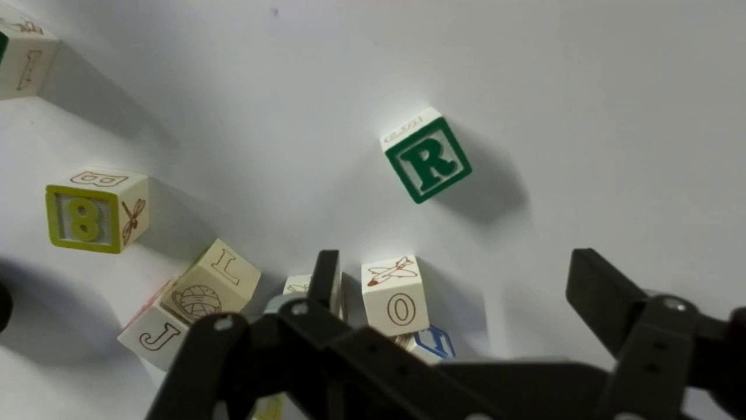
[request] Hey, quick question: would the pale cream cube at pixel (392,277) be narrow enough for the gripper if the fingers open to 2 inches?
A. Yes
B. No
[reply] A.
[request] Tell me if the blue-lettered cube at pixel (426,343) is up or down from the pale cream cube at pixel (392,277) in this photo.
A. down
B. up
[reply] A.
